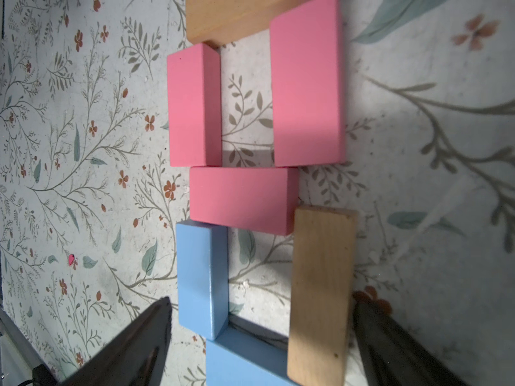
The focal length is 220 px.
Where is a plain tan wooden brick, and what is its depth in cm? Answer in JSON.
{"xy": [325, 227], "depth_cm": 8.8}
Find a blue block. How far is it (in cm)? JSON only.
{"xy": [201, 239], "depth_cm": 12.1}
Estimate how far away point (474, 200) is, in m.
0.077
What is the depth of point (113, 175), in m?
0.187
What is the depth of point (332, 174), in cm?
9.9
